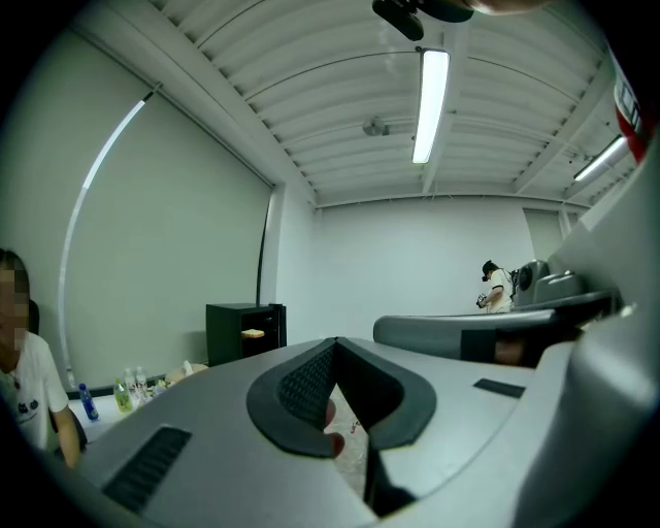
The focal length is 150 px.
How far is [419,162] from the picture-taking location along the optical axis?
1.512 m

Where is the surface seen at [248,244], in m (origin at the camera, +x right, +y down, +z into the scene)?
(-0.938, -0.198, 1.626)

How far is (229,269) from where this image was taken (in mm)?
1368

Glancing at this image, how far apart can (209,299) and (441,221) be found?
3.238 m

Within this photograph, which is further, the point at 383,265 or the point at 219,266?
the point at 383,265

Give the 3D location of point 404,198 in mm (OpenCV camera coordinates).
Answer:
(1294, -1133, 2494)

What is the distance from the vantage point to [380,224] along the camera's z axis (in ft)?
8.367

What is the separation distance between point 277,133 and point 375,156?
1.308m

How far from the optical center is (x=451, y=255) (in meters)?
2.090

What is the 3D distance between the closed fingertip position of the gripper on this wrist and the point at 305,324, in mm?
2405

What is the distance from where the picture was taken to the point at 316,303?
2627 mm

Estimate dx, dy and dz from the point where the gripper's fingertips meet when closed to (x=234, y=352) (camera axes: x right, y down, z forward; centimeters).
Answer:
(-56.5, 46.4, 63.0)

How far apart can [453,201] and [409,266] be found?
4.724 feet

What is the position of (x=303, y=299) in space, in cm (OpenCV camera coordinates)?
(-42.4, 56.7, 232.2)

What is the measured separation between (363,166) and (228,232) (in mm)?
2009

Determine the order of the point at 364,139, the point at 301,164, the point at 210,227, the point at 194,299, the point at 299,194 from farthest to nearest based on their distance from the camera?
the point at 299,194
the point at 301,164
the point at 364,139
the point at 210,227
the point at 194,299

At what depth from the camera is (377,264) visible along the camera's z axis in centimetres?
243.9

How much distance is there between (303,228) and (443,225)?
7.616 feet

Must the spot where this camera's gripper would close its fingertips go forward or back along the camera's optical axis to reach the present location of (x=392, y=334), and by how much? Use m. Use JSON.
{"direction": "back", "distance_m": 0.033}

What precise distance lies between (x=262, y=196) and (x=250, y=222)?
45.3cm

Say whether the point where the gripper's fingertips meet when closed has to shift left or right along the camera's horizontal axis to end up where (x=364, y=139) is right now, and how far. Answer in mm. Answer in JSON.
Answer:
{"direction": "right", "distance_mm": 398}

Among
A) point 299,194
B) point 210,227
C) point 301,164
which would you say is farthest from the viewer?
point 299,194

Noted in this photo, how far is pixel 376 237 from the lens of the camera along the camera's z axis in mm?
2525

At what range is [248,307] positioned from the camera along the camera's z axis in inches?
34.09

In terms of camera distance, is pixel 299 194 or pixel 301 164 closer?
pixel 301 164

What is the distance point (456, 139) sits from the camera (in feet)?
4.347

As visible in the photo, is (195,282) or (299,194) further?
(299,194)
